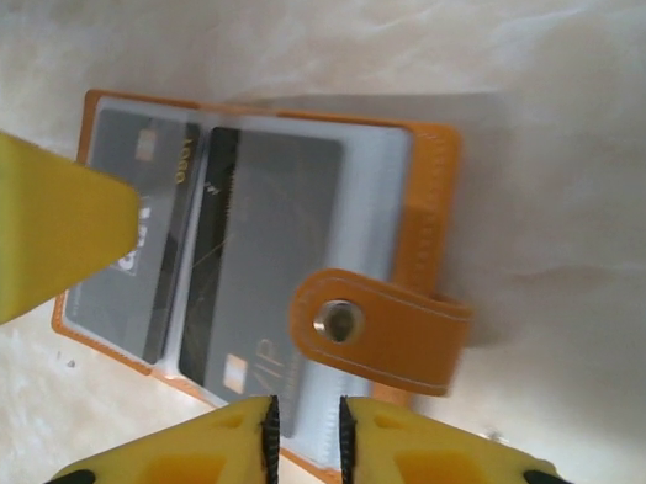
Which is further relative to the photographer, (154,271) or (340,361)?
(154,271)

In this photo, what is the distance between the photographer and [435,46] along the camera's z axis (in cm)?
13.6

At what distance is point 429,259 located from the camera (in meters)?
0.121

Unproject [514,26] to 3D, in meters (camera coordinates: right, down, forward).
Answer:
(0.050, -0.056, 0.126)

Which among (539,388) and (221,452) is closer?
(221,452)

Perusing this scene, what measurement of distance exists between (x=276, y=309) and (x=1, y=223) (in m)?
0.080

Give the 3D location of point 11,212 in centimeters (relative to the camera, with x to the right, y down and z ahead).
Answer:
(-5.4, -0.5, 8.2)

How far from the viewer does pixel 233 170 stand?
153 millimetres

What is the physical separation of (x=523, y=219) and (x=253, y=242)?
7.7cm

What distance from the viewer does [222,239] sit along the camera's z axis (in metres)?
0.156

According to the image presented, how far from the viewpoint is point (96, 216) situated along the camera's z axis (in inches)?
4.00

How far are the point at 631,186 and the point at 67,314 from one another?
20.0cm

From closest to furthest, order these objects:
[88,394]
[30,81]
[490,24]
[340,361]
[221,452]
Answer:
[221,452], [340,361], [490,24], [88,394], [30,81]

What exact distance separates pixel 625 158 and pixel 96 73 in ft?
0.644

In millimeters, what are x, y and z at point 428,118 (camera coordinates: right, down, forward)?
(30, -35, 137)

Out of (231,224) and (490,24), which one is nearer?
(490,24)

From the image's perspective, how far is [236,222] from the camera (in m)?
0.153

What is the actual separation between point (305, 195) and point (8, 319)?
8.0cm

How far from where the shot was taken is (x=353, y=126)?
0.130 m

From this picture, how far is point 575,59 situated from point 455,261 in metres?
0.058

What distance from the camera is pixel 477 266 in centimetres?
13.1

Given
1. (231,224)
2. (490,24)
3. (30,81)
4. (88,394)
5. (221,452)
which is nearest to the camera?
(221,452)

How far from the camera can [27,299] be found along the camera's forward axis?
8.7 centimetres
